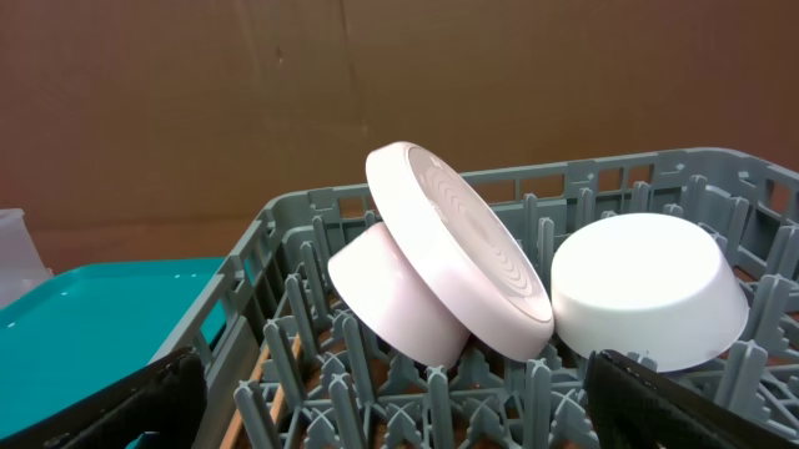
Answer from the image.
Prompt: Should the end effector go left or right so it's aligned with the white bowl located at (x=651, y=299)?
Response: Hmm, right.

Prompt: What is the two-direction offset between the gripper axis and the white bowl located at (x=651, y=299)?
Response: It's 14.4cm to the right and 6.3cm down.

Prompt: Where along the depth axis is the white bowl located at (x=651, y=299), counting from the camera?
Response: Depth: 22.8cm.

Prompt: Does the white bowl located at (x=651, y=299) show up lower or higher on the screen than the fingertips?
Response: The white bowl located at (x=651, y=299) is higher in the picture.

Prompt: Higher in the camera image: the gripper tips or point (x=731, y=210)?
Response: In the camera image, point (x=731, y=210) appears higher than the gripper tips.

